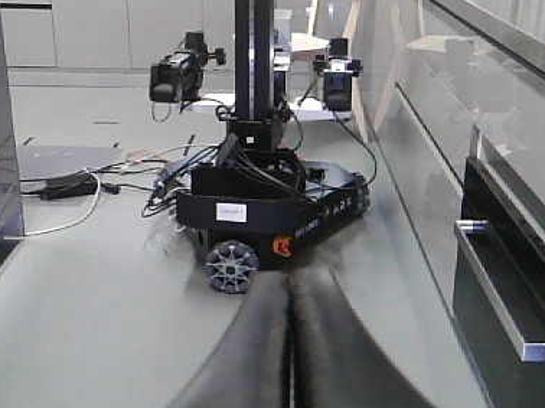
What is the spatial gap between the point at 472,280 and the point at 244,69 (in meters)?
0.941

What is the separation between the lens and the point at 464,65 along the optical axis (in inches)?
57.60

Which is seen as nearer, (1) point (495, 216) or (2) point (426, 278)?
(1) point (495, 216)

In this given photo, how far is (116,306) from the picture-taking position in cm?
191.2

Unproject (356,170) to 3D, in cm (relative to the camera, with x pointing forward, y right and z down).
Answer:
(287.1, 34.1, -13.4)

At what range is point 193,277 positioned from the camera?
204.7cm

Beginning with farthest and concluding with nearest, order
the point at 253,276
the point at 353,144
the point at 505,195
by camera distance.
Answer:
the point at 353,144, the point at 253,276, the point at 505,195

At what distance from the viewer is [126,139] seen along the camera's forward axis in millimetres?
3188

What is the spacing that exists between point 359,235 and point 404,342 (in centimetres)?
56.5

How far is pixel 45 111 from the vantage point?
356.6cm

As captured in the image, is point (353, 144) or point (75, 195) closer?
point (75, 195)

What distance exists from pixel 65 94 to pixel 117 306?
2.235 metres

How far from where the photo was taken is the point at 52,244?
2235 mm

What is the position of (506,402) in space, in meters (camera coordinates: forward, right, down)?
(1.326, 0.424, 0.358)

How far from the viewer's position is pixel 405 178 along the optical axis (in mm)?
2307

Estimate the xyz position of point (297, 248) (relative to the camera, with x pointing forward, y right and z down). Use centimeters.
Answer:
(213.6, 7.5, 13.2)

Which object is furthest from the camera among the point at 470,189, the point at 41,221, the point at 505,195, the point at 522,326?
the point at 41,221

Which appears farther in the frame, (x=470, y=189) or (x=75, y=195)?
(x=75, y=195)

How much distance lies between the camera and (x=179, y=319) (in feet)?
6.082

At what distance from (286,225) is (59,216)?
2.865 ft

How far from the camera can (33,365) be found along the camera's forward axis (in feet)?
5.553

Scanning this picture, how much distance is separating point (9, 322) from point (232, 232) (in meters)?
0.607

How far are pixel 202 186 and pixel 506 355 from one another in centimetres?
104.6
